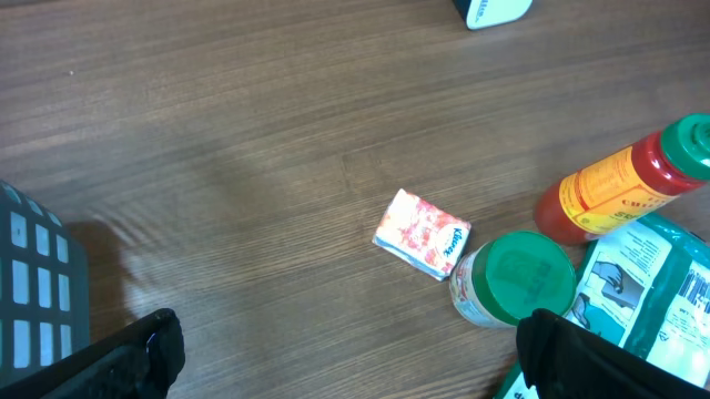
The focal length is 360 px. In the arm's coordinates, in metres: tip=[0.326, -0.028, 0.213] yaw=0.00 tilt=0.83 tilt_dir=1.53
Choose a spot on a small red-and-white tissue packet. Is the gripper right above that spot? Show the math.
Small red-and-white tissue packet: at (419, 233)
Going straight down, the gripper lands at: (342, 337)
Gap right in the image ≈ 0.065 m
Gap up in the image ≈ 0.086 m
Image right, in the arm's axes = (cos(yaw), sin(yaw)) = (cos(0.00), sin(0.00)) = (1.000, 0.000)
Image up, in the arm's axes = (-sin(yaw), cos(yaw)) = (0.000, 1.000)
Move = gap right × image right + gap up × image up = 0.065 × (1.000, 0.000) + 0.086 × (0.000, 1.000) = (0.065, 0.086) m
New position = tip + move = (0.326, -0.028) + (0.065, 0.086) = (0.391, 0.058) m
Length of the move = √(0.065² + 0.086²) = 0.108 m
Lined up (within 0.02 m)? 0.108 ≥ 0.02, so no
